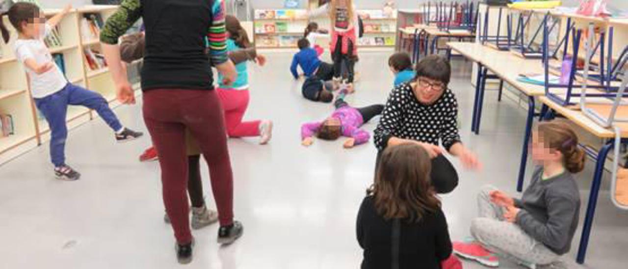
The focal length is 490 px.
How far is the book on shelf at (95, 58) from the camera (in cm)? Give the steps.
Edge pixels: (90, 47), (90, 69)
Real span: about 23.3 cm
Apparent span = 69 - 47 = 22 px
Distance from the camera = focal length * real span / apparent span = 490 * 23.3 / 22 = 519.0 cm
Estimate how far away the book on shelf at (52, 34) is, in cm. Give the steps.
Edge pixels: (52, 27), (52, 47)
Real span: about 18.5 cm
Apparent span = 47 - 27 = 20 px
Distance from the camera = focal length * real span / apparent span = 490 * 18.5 / 20 = 453.2 cm
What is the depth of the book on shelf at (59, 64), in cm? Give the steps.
Edge pixels: (60, 52), (64, 75)
Real span: about 21.8 cm
Apparent span = sqrt((64 - 60)^2 + (75 - 52)^2) = 23 px
Distance from the camera = focal length * real span / apparent span = 490 * 21.8 / 23 = 464.4 cm
